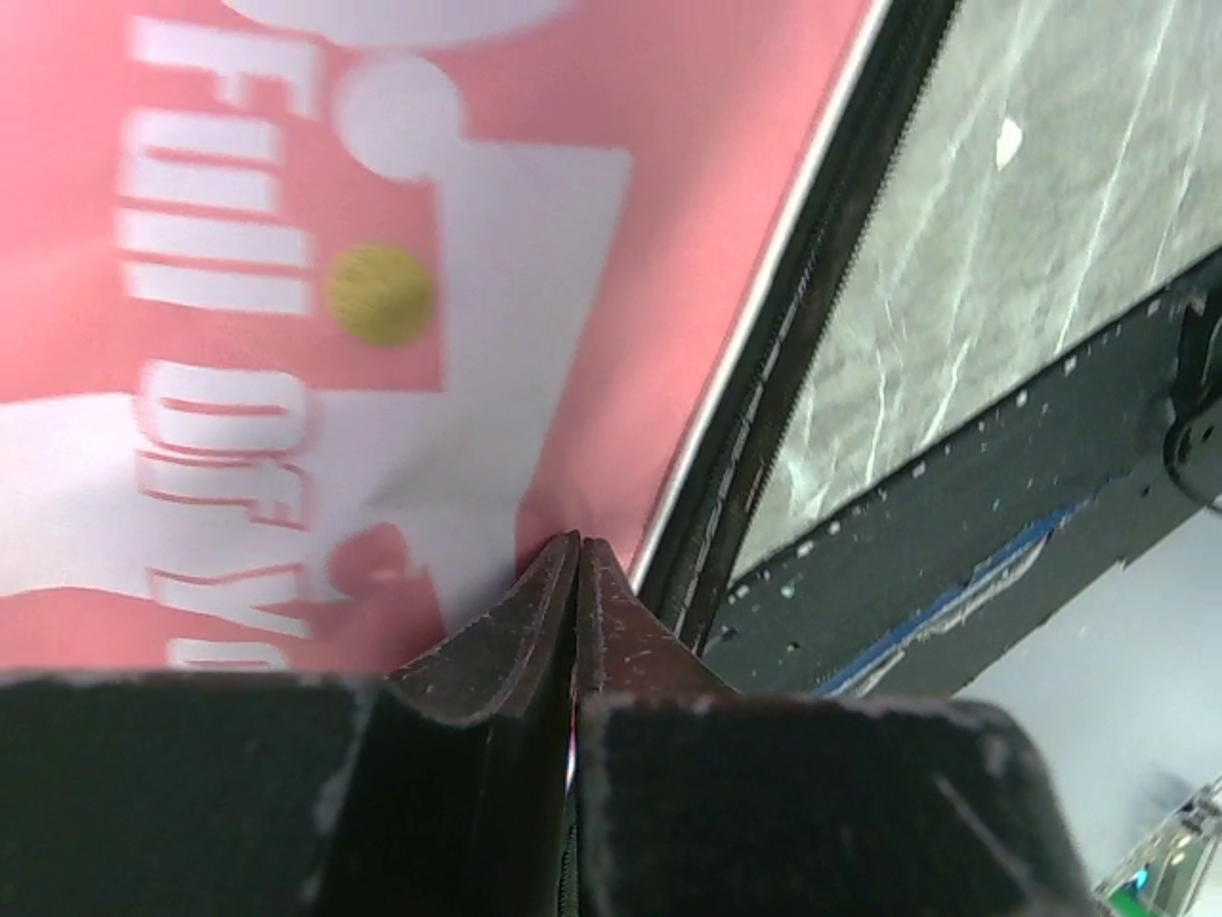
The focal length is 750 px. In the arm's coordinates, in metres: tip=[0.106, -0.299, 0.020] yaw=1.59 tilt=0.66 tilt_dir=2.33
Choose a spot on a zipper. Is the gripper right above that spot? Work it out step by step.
Zipper: at (684, 583)
Spot straight below the gripper: (566, 539)
Gap right in the picture: about 0.031 m
Gap up in the picture: about -0.022 m
Picture right, in the arm's axes = (cos(yaw), sin(yaw)) = (cos(1.59), sin(1.59)) = (-0.019, 1.000)
Picture up, in the arm's axes = (-sin(yaw), cos(yaw)) = (-1.000, -0.019)
Move = gap right * picture right + gap up * picture up = 0.031 * (-0.019, 1.000) + (-0.022) * (-1.000, -0.019) = (0.021, 0.031) m
New position = tip + move = (0.106, -0.299) + (0.021, 0.031) = (0.127, -0.268) m
Length of the move = sqrt(0.021^2 + 0.031^2) = 0.037 m
Lined up (within 0.02 m)? 0.037 >= 0.02, so no
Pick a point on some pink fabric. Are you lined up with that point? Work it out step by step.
Pink fabric: at (243, 486)
Spot straight below the gripper: (566, 539)
Gap right in the picture: about -0.056 m
Gap up in the picture: about 0.027 m
Picture right, in the arm's axes = (cos(yaw), sin(yaw)) = (cos(1.59), sin(1.59)) = (-0.019, 1.000)
Picture up, in the arm's axes = (-sin(yaw), cos(yaw)) = (-1.000, -0.019)
Move = gap right * picture right + gap up * picture up = -0.056 * (-0.019, 1.000) + 0.027 * (-1.000, -0.019) = (-0.026, -0.057) m
New position = tip + move = (0.106, -0.299) + (-0.026, -0.057) = (0.080, -0.356) m
Length of the move = sqrt((-0.026)^2 + (-0.057)^2) = 0.063 m
Lined up (within 0.02 m)? 0.063 >= 0.02, so no
